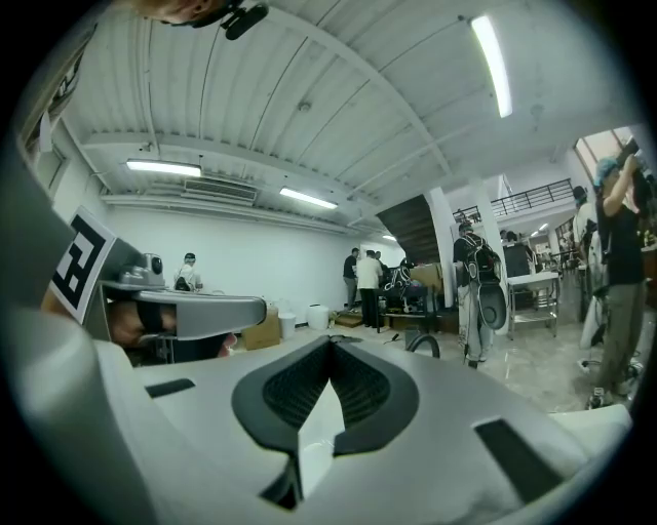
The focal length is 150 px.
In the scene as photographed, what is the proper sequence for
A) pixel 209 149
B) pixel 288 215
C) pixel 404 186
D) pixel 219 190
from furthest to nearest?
pixel 288 215 > pixel 404 186 > pixel 219 190 > pixel 209 149

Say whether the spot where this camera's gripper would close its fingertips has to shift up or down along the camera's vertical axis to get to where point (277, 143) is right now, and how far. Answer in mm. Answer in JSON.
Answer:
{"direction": "up", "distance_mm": 1643}

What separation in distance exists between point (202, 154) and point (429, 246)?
17.376 feet

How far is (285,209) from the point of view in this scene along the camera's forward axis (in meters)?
3.67

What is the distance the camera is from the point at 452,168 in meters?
2.07

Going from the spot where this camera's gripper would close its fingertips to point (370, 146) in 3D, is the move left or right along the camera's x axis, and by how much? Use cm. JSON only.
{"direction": "right", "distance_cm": 61.7}

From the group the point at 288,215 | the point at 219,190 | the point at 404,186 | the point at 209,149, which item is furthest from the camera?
the point at 288,215

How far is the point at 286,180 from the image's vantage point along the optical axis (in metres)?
2.60

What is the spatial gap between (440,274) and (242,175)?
154.39 inches

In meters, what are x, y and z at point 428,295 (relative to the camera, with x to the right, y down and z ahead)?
(1.748, 0.631, 2.388)

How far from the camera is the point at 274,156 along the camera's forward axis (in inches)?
78.34

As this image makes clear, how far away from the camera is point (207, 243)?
267.0 centimetres

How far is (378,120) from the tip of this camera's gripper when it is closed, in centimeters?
234.0

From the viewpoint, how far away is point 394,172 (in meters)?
2.51

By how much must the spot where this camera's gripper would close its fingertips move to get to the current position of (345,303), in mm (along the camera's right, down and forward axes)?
(521, 1242, 4397)

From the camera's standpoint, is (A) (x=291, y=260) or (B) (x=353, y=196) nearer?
(B) (x=353, y=196)

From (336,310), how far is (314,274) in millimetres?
1221

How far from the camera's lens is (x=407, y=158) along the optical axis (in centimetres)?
187.0

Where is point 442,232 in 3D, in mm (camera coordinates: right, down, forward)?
(2343, -562, 2718)

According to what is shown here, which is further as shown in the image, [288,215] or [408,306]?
[288,215]

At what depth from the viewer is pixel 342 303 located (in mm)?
4430

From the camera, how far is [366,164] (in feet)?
7.60

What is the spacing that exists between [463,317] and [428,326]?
63.3 cm

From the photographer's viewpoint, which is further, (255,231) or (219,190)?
(255,231)

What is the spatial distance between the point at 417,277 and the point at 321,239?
267.6 cm

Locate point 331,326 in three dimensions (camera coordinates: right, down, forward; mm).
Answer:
(68, 1588, 3496)

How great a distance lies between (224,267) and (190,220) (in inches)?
47.66
